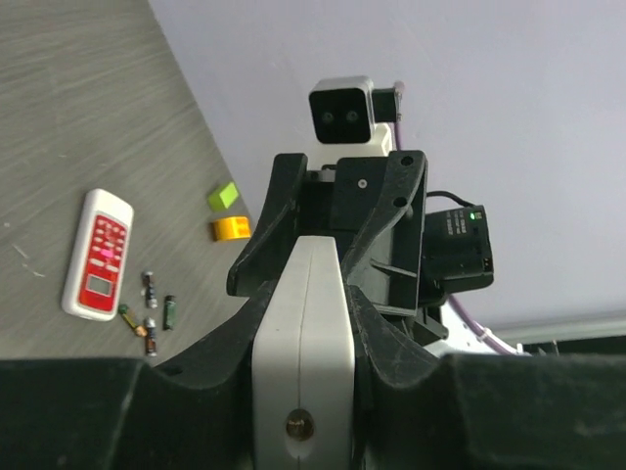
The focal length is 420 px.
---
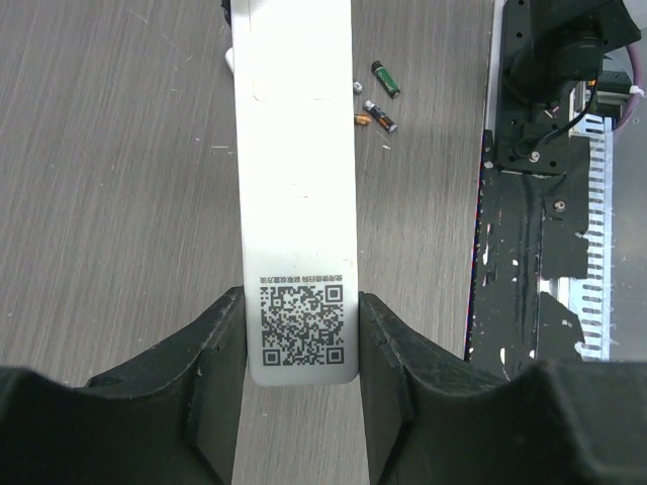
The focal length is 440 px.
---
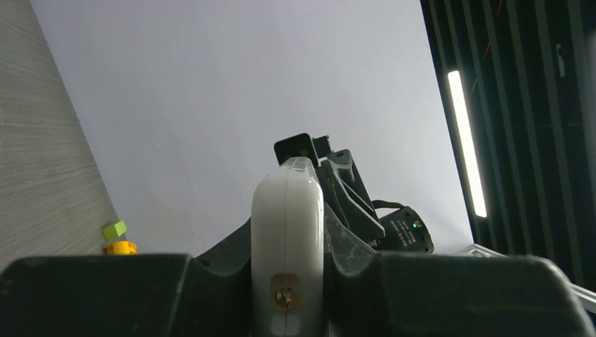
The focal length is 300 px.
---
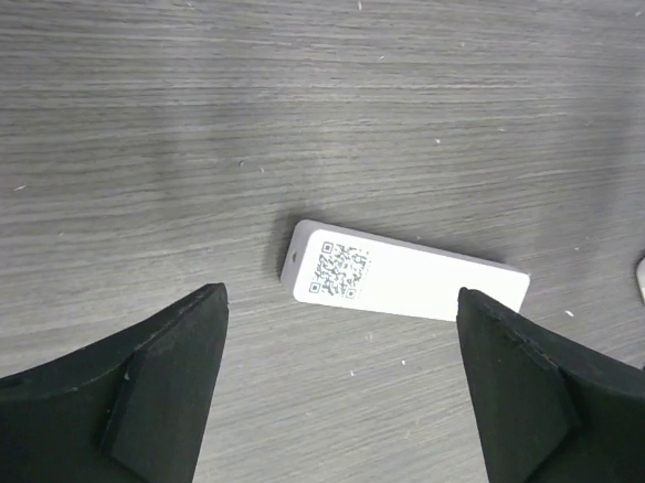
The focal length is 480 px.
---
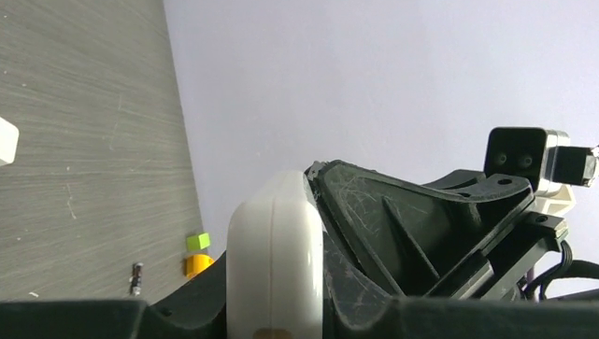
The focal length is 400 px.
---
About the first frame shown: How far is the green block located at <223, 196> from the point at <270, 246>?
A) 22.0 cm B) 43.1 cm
B
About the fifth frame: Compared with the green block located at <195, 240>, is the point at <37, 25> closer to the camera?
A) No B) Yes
B
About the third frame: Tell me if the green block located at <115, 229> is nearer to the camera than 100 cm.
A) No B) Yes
B
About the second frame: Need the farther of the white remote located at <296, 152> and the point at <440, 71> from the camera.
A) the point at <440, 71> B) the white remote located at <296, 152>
A
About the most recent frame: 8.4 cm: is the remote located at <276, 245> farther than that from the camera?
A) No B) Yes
A
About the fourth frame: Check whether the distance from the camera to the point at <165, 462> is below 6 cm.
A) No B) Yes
A
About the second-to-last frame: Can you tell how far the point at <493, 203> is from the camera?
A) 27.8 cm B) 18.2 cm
A
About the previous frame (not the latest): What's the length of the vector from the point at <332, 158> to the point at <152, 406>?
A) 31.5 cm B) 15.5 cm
B
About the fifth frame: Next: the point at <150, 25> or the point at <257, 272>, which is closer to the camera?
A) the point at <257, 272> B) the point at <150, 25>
A
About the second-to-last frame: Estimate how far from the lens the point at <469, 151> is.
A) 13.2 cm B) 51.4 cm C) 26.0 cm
C
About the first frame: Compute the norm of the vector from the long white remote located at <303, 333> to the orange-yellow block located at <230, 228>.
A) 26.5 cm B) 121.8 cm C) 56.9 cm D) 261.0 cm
C
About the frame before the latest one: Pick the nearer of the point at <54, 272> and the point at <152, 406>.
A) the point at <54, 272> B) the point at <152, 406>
B
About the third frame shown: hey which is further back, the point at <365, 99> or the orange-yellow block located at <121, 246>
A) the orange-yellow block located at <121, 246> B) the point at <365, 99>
B
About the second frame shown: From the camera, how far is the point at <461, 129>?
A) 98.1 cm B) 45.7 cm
B
